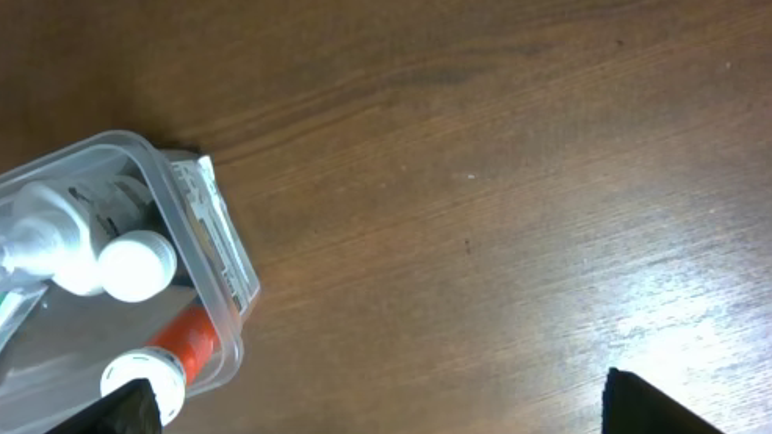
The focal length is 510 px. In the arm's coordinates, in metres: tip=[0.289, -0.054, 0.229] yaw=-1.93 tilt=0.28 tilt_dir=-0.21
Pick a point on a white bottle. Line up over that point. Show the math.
White bottle: at (5, 254)
Where the gripper would land: (377, 217)
Offset right in the picture ≈ -0.156 m
Offset up in the picture ≈ 0.001 m
Picture right, in the arm's axes = (cos(yaw), sin(yaw)) = (cos(-1.93), sin(-1.93)) = (-0.352, -0.936)
Picture up, in the arm's axes = (-sin(yaw), cos(yaw)) = (0.936, -0.352)
Move = offset right · picture right + offset up · picture up = -0.156 · (-0.352, -0.936) + 0.001 · (0.936, -0.352) = (0.056, 0.146) m
New position = tip + move = (0.289, -0.054) + (0.056, 0.146) = (0.345, 0.092) m
Distance to move = √(0.056² + 0.146²) = 0.156 m
Lined up already (within 0.02 m)? 0.156 ≥ 0.02, so no
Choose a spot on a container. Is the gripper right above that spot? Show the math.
Container: at (77, 331)
Where the gripper would land: (377, 217)
Offset right in the picture ≈ -0.211 m
Offset up in the picture ≈ -0.084 m
Picture right, in the arm's axes = (cos(yaw), sin(yaw)) = (cos(-1.93), sin(-1.93)) = (-0.352, -0.936)
Picture up, in the arm's axes = (-sin(yaw), cos(yaw)) = (0.936, -0.352)
Move = offset right · picture right + offset up · picture up = -0.211 · (-0.352, -0.936) + (-0.084) · (0.936, -0.352) = (-0.004, 0.227) m
New position = tip + move = (0.289, -0.054) + (-0.004, 0.227) = (0.285, 0.173) m
Distance to move = √((-0.004)² + 0.227²) = 0.227 m
Lined up (within 0.02 m)? 0.227 ≥ 0.02, so no
